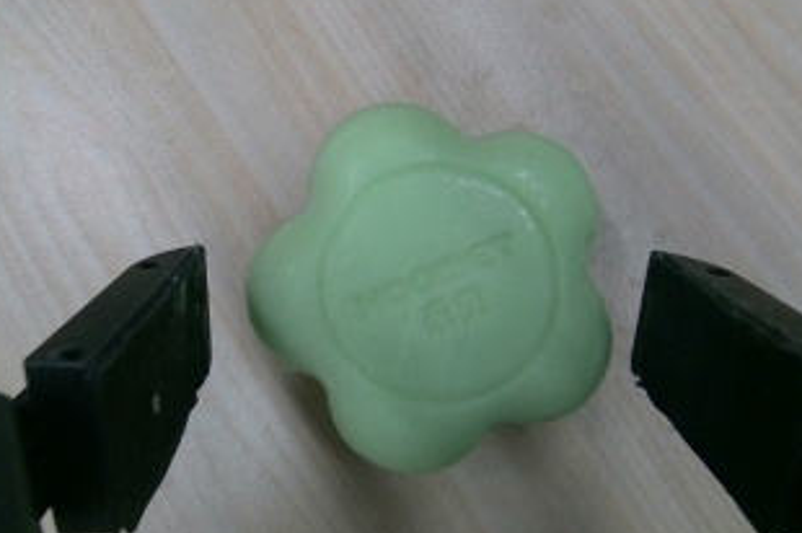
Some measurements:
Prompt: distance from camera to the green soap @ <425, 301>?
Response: About 9.1 cm from the camera.

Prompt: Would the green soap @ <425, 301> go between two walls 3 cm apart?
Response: No.

